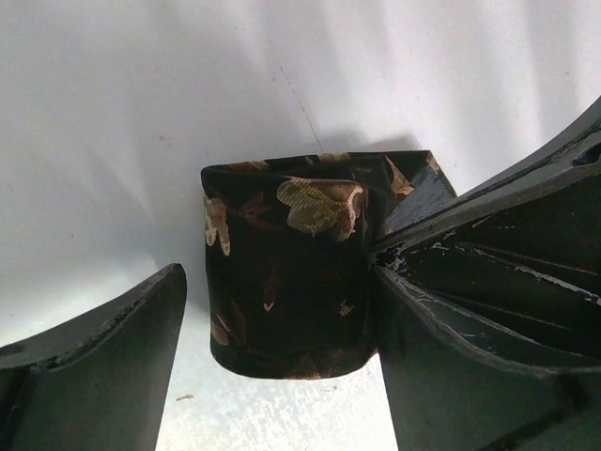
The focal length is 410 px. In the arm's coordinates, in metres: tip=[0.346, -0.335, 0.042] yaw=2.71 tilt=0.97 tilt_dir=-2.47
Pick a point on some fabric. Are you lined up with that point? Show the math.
Fabric: at (298, 209)
Going straight down, the gripper lands at: (273, 274)
Gap right in the image ≈ -0.005 m (as if seen from straight overhead; perspective puts the point's pixel right of the landing spot)
Gap up in the image ≈ 0.024 m
Image right, in the arm's axes = (cos(yaw), sin(yaw)) = (cos(2.71), sin(2.71)) = (-0.908, 0.418)
Image up, in the arm's axes = (-sin(yaw), cos(yaw)) = (-0.418, -0.908)
Move = gap right × image right + gap up × image up = -0.005 × (-0.908, 0.418) + 0.024 × (-0.418, -0.908) = (-0.005, -0.024) m
Goal = tip + move = (0.346, -0.335) + (-0.005, -0.024) = (0.341, -0.359) m
Distance to move = √((-0.005)² + (-0.024)²) = 0.025 m
Lined up (within 0.02 m)? 0.025 ≥ 0.02, so no
